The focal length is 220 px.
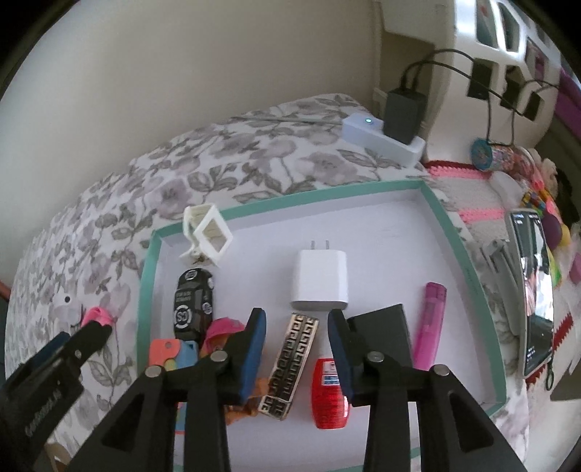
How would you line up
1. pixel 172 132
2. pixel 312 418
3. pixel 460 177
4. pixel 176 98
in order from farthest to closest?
pixel 172 132 → pixel 176 98 → pixel 460 177 → pixel 312 418

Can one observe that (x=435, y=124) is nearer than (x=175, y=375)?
No

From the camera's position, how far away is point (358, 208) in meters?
0.223

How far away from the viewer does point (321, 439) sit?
0.414 ft

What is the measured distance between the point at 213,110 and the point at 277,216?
0.360 meters

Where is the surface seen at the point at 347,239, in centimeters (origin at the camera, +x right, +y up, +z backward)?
(5.0, 1.5, -20.7)

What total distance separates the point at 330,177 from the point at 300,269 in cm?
14.2

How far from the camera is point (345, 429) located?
0.128m

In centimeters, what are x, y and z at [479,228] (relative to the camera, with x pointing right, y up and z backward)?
(23.2, 3.4, -20.9)

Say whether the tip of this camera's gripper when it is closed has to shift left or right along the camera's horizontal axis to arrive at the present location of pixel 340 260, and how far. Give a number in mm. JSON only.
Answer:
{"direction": "right", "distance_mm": 34}

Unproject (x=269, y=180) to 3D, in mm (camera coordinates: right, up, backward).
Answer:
(-30, 93, -263)

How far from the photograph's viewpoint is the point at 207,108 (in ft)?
1.246

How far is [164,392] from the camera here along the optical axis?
56mm

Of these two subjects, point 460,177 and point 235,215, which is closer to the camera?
point 235,215

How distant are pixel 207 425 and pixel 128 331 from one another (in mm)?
218

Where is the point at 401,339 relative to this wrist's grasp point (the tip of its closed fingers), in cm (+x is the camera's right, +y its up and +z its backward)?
(7.1, -2.0, -0.1)

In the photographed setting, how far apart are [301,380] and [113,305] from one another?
23.7cm

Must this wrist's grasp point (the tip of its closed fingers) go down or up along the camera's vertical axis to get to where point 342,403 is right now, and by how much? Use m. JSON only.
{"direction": "down", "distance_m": 0.062}

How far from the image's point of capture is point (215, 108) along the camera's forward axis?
0.385m

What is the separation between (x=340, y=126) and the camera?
31.3 centimetres

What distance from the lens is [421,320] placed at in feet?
0.522

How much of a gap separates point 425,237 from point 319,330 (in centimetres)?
13.9

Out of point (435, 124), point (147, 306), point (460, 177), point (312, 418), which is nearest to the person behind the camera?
point (312, 418)

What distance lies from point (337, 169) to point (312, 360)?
0.217 metres

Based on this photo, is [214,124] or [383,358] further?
[214,124]

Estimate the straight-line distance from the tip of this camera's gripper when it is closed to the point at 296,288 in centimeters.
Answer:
3.5

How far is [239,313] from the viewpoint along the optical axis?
18.4cm
